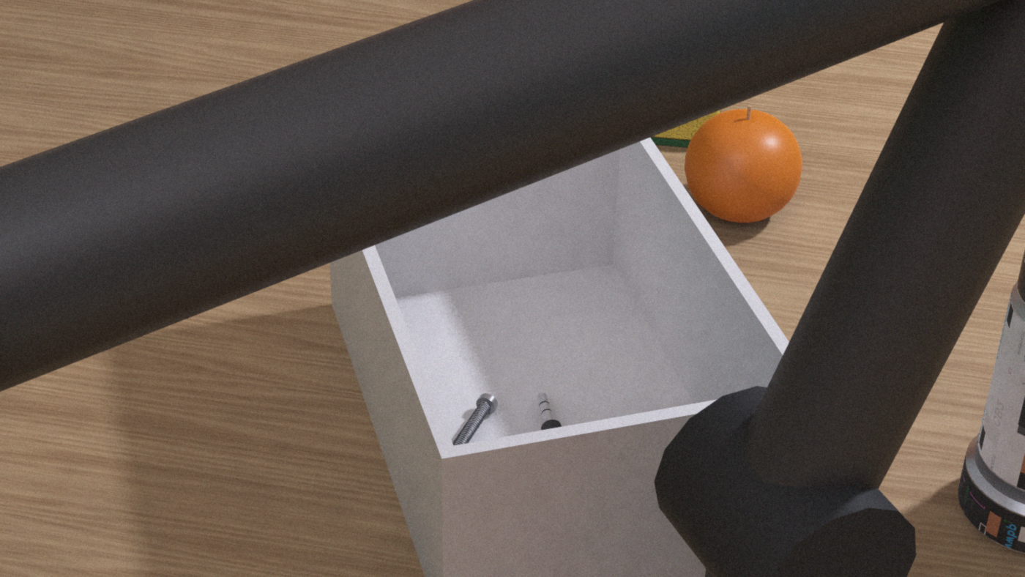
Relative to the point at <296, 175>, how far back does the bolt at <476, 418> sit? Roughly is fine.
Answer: 20 in.
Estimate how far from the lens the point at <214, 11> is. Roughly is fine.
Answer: 58 in.
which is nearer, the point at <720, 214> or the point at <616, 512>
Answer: The point at <616, 512>.
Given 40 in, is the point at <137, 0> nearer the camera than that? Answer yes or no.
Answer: No.
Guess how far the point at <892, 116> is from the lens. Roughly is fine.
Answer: 53 in.
